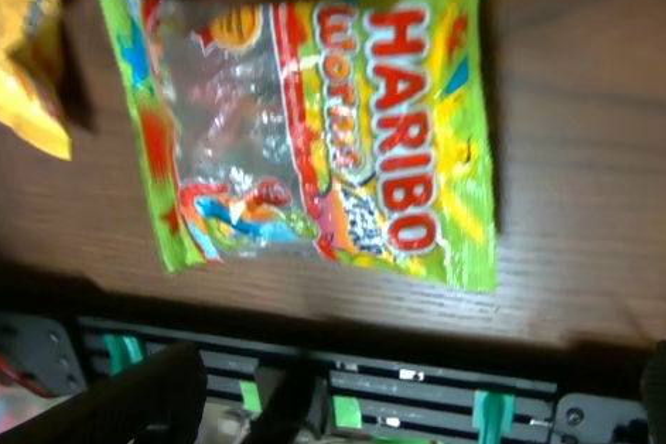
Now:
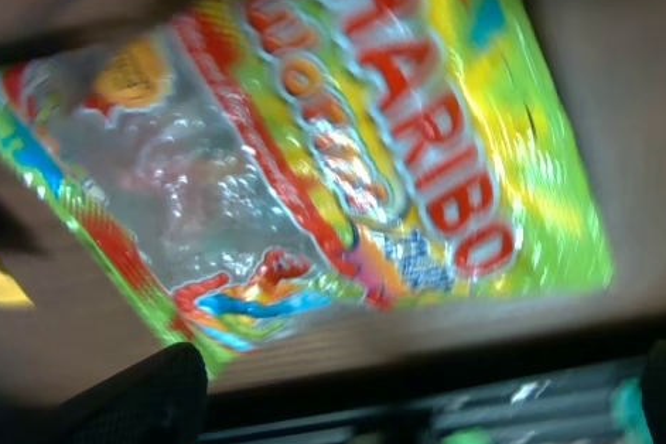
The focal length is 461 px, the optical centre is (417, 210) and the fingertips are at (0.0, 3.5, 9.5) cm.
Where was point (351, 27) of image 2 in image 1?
[376, 49]
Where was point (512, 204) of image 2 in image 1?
[442, 206]
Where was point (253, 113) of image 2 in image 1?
[298, 77]
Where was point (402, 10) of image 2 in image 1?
[410, 51]
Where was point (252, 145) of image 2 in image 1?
[288, 97]
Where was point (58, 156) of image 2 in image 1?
[157, 59]
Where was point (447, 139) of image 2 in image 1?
[412, 142]
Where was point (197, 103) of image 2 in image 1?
[265, 58]
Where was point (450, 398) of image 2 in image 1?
[351, 359]
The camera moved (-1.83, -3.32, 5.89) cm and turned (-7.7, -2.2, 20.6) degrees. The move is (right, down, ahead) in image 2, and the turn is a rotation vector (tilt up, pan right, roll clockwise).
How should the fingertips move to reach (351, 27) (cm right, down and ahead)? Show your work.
In image 1: (376, 49)
Lens distortion: small
Without the rotation = (376, 49) rotated by (7.7, 2.2, -20.6) degrees = (324, 1)
Disparity in x = 324 − 351 = -27 px
Pixels from centre = 324 − 417 = -93 px
Depth = (focal length × move right − pixels from centre × move ahead) / disparity = (461 × (-1.83) − (-93) × 5.89) / (-27) = (-843.63 − (-547.77)) / (-27) = -295.86 / (-27) = 11.0 cm
Right of the camera = (x − centre x) × depth / focal length = (351 − 417) × 11.0 / 461 = -1.6 cm
Down from the camera = (y − centre y) × depth / focal length = (27 − 210) × 11.0 / 461 = -4.4 cm
From the fingertips = (right, down, depth) − fingertips = (-1.6, -4.4, 11.0) − (0.0, 3.5, 9.5) = (-1.6, -7.9, 1.5) cm
Between the fingers? no
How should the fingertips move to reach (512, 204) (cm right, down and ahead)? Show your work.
In image 1: (442, 206)
Lens distortion: small
Without the rotation = (442, 206) rotated by (7.7, 2.2, -20.6) degrees = (446, 133)
Disparity in y = 133 − 204 = -71 px
Pixels from centre = 133 − 210 = -77 px
Depth = (focal length × move down − pixels from centre × move ahead) / disparity = (461 × (-3.32) − (-77) × 5.89) / (-71) = (-1530.52 − (-453.53)) / (-71) = -1076.99 / (-71) = 15.2 cm
Right of the camera = (x − centre x) × depth / focal length = (512 − 417) × 15.2 / 461 = 3.1 cm
Down from the camera = (y − centre y) × depth / focal length = (204 − 210) × 15.2 / 461 = -0.2 cm
From the fingertips = (right, down, depth) − fingertips = (3.1, -0.2, 15.2) − (0.0, 3.5, 9.5) = (3.1, -3.7, 5.7) cm
Between the fingers? no
